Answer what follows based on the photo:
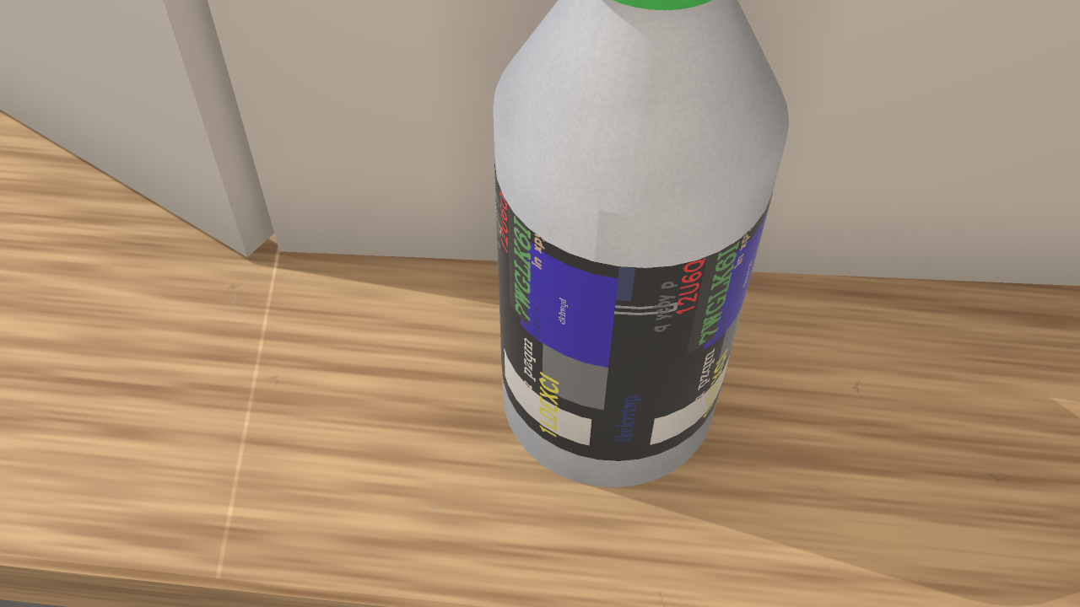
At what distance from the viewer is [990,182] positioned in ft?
0.985

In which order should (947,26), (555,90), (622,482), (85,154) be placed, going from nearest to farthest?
(555,90) < (947,26) < (622,482) < (85,154)

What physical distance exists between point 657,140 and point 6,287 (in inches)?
9.15

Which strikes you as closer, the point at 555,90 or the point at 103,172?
the point at 555,90

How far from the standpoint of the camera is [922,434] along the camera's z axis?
0.988 feet

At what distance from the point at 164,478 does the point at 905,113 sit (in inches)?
8.80

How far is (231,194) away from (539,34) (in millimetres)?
141

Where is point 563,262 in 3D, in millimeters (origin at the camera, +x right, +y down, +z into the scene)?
(5, -9, 220)

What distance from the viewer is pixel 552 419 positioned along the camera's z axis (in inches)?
10.68

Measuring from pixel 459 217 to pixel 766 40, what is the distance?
107mm

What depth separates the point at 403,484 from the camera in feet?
0.951

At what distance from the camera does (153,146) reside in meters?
0.319

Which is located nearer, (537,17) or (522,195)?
(522,195)

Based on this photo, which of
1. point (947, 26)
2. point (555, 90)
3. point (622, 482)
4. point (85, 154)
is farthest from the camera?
point (85, 154)

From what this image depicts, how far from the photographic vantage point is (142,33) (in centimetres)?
27.5

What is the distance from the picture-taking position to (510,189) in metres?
0.219

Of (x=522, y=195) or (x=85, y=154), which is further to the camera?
(x=85, y=154)

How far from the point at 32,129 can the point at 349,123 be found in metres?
0.149

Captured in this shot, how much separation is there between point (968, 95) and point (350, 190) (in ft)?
0.571

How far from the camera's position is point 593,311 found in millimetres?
228

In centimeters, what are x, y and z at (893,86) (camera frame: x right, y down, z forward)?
(9.2, -5.6, 27.5)

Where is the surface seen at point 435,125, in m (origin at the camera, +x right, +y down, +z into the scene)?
(-0.029, -0.049, 0.293)

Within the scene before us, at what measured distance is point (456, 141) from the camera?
29.8 centimetres
